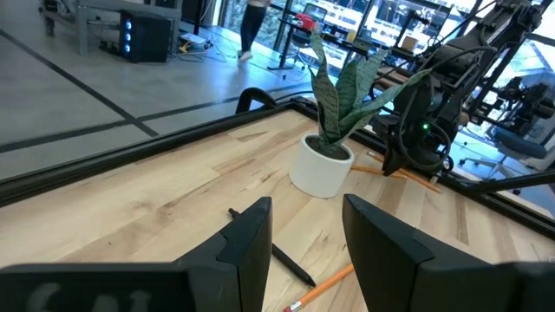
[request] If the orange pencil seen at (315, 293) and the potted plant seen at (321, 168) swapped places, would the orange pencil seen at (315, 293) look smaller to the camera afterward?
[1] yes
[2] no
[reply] 1
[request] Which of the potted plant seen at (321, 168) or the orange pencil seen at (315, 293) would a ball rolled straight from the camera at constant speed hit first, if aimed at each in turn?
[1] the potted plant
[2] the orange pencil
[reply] 2
